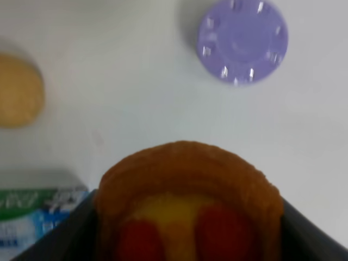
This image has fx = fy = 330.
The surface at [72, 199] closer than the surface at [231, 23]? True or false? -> False
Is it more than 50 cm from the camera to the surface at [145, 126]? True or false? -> False
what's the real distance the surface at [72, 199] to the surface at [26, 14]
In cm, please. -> 17.7
